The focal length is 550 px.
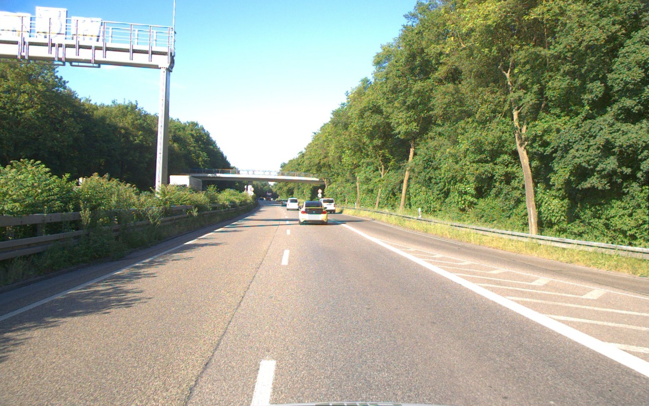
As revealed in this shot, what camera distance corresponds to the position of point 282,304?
8.14 meters

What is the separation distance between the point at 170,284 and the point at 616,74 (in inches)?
577

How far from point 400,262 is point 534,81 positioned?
1173cm

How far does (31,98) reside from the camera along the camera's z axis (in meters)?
60.3

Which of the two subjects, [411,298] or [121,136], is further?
[121,136]

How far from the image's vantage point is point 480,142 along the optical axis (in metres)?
28.3

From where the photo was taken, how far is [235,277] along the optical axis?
35.3ft

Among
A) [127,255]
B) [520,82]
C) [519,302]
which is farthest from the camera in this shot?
[520,82]

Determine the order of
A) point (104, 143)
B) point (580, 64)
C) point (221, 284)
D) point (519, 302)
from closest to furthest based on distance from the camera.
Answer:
point (519, 302), point (221, 284), point (580, 64), point (104, 143)

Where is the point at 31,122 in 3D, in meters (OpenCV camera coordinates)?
(-32.05, -7.83, 58.55)

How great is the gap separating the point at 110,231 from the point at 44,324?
7915 mm

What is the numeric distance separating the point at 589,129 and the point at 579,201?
3.93 meters

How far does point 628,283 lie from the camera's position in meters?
12.4

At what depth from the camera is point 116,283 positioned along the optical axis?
9.89 metres

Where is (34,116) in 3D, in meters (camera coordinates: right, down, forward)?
(-31.61, -8.43, 58.44)

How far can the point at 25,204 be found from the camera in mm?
11512

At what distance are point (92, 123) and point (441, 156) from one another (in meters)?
53.3

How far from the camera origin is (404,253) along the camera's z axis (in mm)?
16212

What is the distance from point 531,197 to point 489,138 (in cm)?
456

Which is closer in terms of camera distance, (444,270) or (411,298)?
(411,298)

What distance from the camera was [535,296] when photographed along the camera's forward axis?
8978 mm

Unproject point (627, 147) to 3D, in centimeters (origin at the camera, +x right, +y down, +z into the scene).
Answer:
(949, -160, 1738)

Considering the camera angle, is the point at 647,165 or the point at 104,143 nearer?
the point at 647,165
